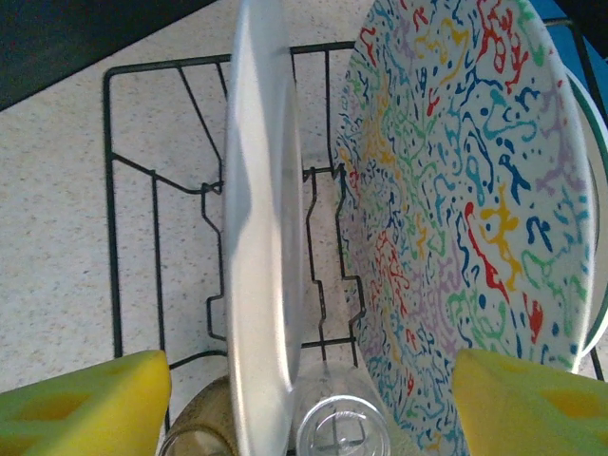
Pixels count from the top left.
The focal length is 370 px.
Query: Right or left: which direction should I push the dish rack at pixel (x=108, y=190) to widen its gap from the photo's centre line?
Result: Left.
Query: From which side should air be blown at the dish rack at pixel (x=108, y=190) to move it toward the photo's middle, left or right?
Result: Left.
